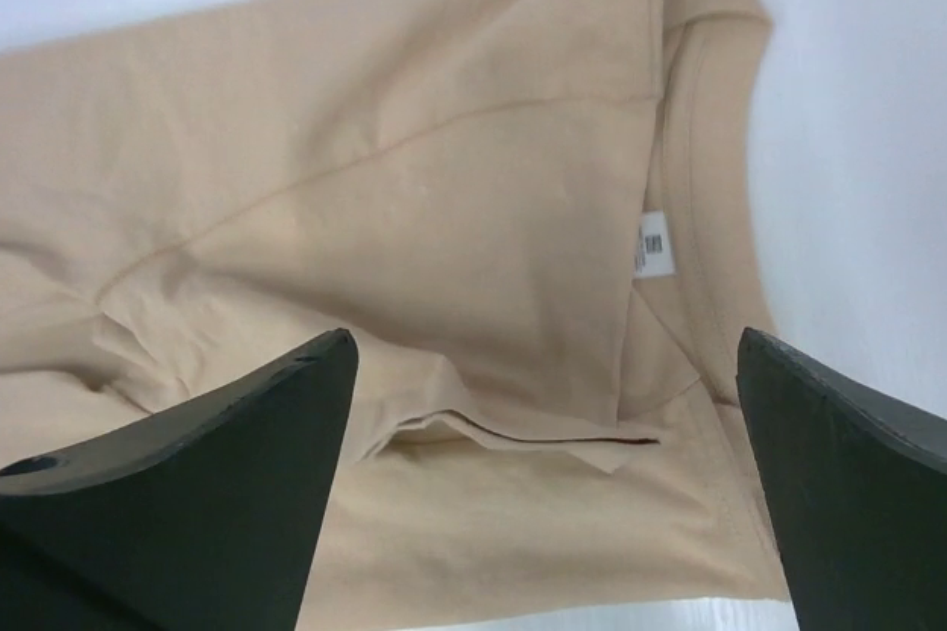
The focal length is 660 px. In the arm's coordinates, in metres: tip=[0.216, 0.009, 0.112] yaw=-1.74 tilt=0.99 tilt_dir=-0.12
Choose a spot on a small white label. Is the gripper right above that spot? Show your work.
Small white label: pixel (653, 243)
Spot straight below the gripper: (568, 342)
Offset right in the image ≈ 0.033 m
Offset up in the image ≈ 0.037 m
Image right, in the arm's axes = (cos(yaw), sin(yaw)) = (cos(-1.74), sin(-1.74)) = (-0.168, -0.986)
Image up, in the arm's axes = (-sin(yaw), cos(yaw)) = (0.986, -0.168)
Move = offset right * image right + offset up * image up = 0.033 * (-0.168, -0.986) + 0.037 * (0.986, -0.168) = (0.031, -0.039) m
New position = tip + move = (0.216, 0.009) + (0.031, -0.039) = (0.247, -0.030) m
Length of the move = sqrt(0.031^2 + (-0.039)^2) = 0.050 m
Lined up (within 0.02 m)? 0.050 >= 0.02, so no
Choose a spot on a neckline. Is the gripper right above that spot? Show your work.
Neckline: pixel (700, 131)
Spot straight below the gripper: (568, 342)
Offset right in the image ≈ 0.052 m
Offset up in the image ≈ 0.080 m
Image right, in the arm's axes = (cos(yaw), sin(yaw)) = (cos(-1.74), sin(-1.74)) = (-0.168, -0.986)
Image up, in the arm's axes = (-sin(yaw), cos(yaw)) = (0.986, -0.168)
Move = offset right * image right + offset up * image up = 0.052 * (-0.168, -0.986) + 0.080 * (0.986, -0.168) = (0.070, -0.065) m
New position = tip + move = (0.216, 0.009) + (0.070, -0.065) = (0.286, -0.056) m
Length of the move = sqrt(0.070^2 + (-0.065)^2) = 0.096 m
Lined up (within 0.02 m)? 0.096 >= 0.02, so no
